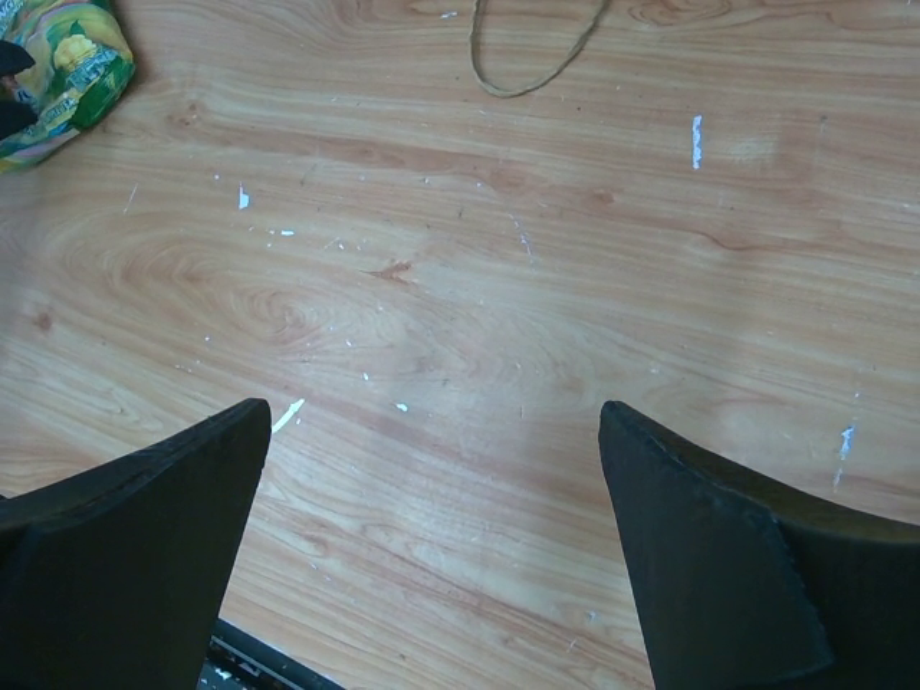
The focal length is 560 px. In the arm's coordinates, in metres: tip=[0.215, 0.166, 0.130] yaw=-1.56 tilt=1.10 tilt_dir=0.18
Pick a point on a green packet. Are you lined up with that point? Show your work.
Green packet: at (81, 72)
Going straight down, the gripper lands at: (523, 433)
Offset right in the image ≈ -0.286 m
Offset up in the image ≈ 0.241 m
Image right, in the arm's axes = (cos(yaw), sin(yaw)) = (cos(-1.56), sin(-1.56)) = (0.011, -1.000)
Image up, in the arm's axes = (-sin(yaw), cos(yaw)) = (1.000, 0.011)
Move = offset right * image right + offset up * image up = -0.286 * (0.011, -1.000) + 0.241 * (1.000, 0.011) = (0.238, 0.289) m
Target = tip + move = (0.215, 0.166) + (0.238, 0.289) = (0.453, 0.455) m
Distance to move = sqrt(0.238^2 + 0.289^2) = 0.374 m
Lined up (within 0.02 m)? 0.374 >= 0.02, so no
